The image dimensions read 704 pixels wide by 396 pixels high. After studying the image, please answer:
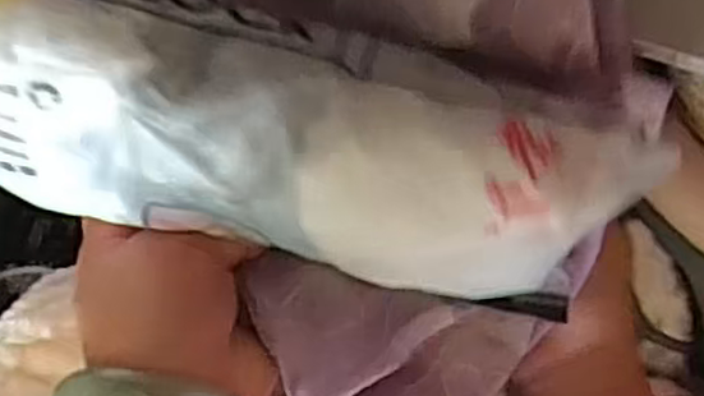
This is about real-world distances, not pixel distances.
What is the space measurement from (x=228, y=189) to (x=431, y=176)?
6.2 centimetres

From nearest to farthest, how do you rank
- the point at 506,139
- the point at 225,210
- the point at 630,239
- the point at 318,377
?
the point at 506,139 → the point at 225,210 → the point at 318,377 → the point at 630,239

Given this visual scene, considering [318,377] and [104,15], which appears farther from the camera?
[318,377]

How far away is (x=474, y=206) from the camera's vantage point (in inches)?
10.23

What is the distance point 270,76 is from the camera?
0.262 m

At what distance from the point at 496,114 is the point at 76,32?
12.0cm

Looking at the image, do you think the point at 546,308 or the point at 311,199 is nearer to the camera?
the point at 311,199

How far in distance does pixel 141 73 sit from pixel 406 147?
0.253ft

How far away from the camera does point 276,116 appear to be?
26.1cm

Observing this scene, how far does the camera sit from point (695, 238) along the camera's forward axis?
38.2 cm

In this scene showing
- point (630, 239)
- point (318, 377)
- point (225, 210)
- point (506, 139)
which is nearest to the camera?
point (506, 139)

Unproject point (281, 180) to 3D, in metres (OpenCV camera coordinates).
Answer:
(-0.020, -0.005, 0.267)

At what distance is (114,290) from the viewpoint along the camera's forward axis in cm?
31.0

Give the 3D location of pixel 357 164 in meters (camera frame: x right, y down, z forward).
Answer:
(0.002, -0.010, 0.258)

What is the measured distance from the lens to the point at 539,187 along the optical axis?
254mm

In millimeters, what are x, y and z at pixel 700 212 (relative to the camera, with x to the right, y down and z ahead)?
(156, 6, 381)

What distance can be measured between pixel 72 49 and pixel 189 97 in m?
0.035

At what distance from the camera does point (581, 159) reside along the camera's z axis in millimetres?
255

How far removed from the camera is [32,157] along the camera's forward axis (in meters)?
0.284

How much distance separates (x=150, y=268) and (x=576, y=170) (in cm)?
14.9

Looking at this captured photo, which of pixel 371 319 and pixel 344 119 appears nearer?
pixel 344 119

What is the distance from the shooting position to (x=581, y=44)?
10.72 inches
